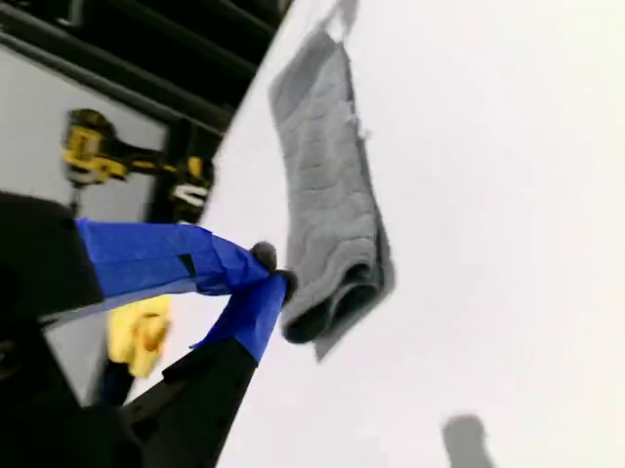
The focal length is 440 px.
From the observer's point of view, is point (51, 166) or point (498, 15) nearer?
point (498, 15)

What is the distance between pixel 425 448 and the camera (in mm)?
182

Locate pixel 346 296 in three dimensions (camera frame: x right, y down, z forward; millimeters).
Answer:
(19, 40, 275)

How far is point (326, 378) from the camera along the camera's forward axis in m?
0.265

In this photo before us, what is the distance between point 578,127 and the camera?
6.58 inches

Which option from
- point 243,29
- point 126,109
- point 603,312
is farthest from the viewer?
point 243,29

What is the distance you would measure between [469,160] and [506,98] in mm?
32

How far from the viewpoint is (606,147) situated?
0.155 meters

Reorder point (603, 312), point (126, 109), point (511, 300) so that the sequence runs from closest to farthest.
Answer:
point (603, 312) < point (511, 300) < point (126, 109)

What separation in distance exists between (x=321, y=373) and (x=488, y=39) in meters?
0.210

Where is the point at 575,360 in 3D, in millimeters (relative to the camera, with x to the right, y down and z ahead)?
(82, 40, 141)

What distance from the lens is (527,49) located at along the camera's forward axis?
0.665 ft

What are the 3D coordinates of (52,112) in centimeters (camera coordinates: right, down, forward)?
(-85.2, -39.0, 143.1)

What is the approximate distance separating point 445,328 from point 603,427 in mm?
73

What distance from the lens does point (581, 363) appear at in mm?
138

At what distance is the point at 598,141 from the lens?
158 millimetres

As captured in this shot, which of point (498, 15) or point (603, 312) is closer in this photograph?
point (603, 312)

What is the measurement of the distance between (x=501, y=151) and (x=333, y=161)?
162 mm

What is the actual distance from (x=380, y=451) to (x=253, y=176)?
392mm

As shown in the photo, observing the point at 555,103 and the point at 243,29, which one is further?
the point at 243,29

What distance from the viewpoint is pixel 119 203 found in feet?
4.484

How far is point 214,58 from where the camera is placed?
94.22 inches

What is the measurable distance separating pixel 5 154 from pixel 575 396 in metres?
1.552
